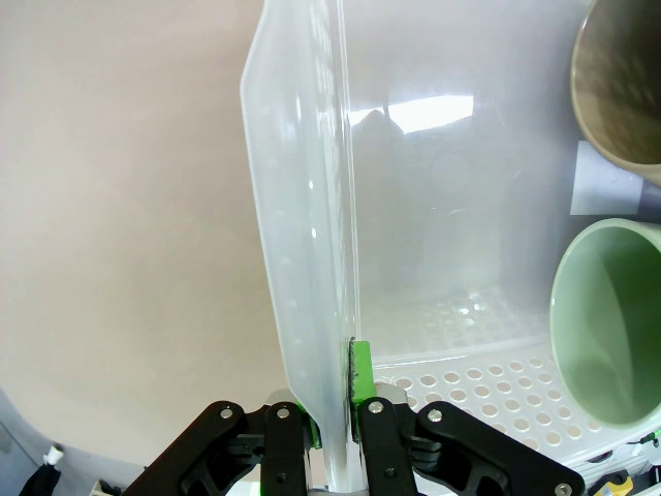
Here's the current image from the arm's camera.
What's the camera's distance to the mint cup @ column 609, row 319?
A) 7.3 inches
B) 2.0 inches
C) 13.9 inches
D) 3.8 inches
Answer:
A)
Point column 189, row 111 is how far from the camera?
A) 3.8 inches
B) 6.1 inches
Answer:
B)
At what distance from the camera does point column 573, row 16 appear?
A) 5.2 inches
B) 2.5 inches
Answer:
A)
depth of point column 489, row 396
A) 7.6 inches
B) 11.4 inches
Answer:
A)
